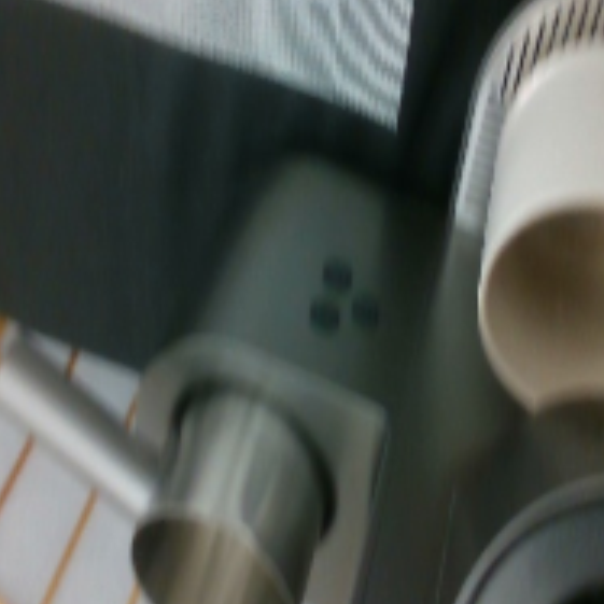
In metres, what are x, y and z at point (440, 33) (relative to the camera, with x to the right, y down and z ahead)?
(0.076, -0.098, 0.431)

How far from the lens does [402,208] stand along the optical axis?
1.518 ft

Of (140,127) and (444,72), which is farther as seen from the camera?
(140,127)

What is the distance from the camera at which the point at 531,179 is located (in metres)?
0.345

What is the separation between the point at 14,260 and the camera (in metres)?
0.649

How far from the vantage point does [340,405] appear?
0.390 meters

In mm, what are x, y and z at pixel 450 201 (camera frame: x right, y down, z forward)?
(86, -39, 459)

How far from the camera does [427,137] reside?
0.462 m

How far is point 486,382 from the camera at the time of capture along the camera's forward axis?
397mm

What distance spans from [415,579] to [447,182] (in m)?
0.184

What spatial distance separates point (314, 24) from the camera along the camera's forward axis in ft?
1.498

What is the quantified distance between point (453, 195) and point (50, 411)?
9.08 inches

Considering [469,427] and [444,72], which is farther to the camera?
[444,72]

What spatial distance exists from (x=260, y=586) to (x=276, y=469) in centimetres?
4.6

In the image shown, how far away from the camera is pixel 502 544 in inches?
8.62

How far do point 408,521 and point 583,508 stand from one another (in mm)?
146

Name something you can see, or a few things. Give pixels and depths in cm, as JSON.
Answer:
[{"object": "mug", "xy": [576, 218], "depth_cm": 42.0}, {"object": "steel jug", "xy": [227, 547], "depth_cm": 41.7}]

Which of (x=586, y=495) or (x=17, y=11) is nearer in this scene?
(x=586, y=495)
